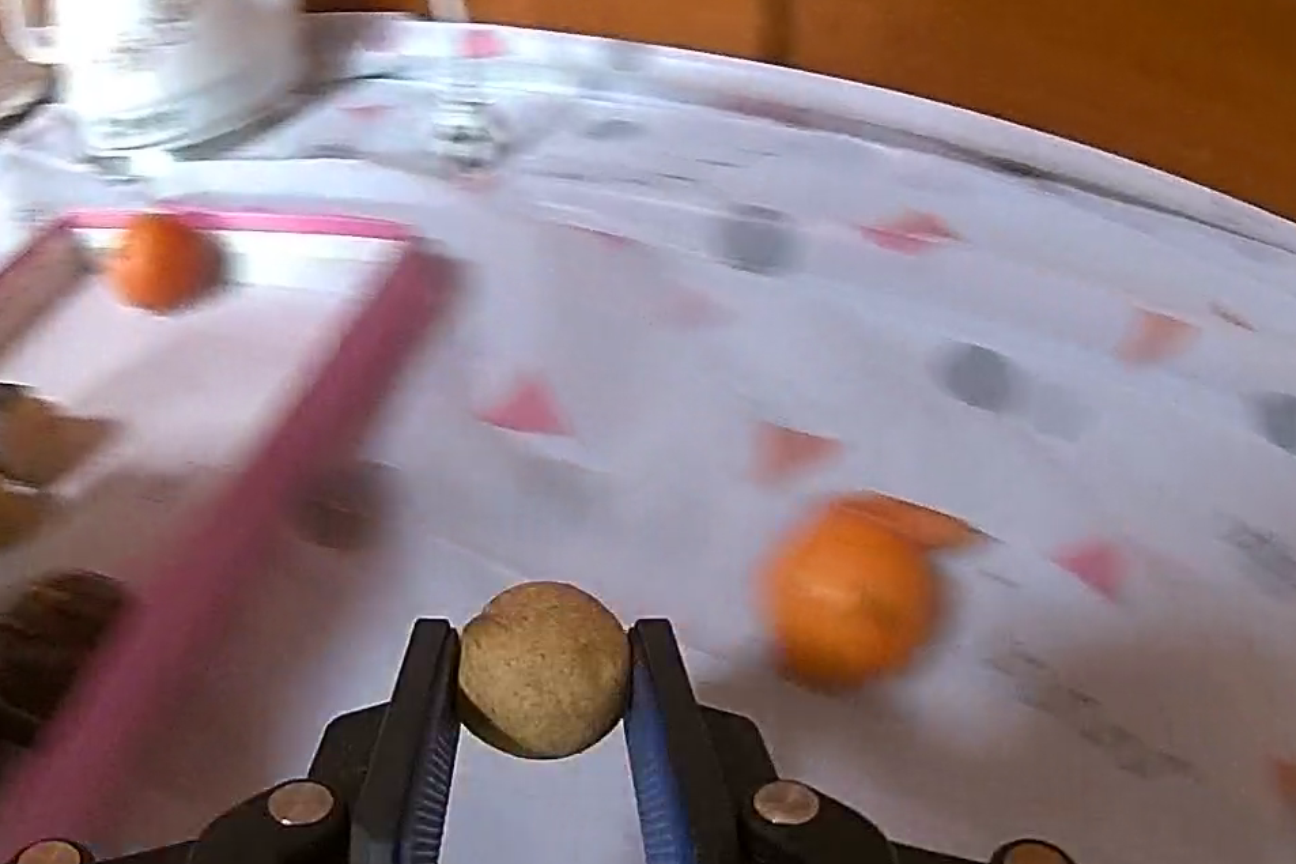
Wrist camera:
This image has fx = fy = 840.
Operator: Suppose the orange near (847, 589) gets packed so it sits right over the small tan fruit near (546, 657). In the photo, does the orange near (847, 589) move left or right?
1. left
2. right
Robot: 1
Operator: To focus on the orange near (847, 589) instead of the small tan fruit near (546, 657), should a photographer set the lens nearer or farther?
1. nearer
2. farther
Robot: 2
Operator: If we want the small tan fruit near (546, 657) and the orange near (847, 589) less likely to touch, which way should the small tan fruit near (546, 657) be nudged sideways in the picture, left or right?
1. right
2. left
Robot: 2
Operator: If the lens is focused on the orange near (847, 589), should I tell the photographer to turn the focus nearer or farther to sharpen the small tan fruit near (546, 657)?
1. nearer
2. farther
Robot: 1
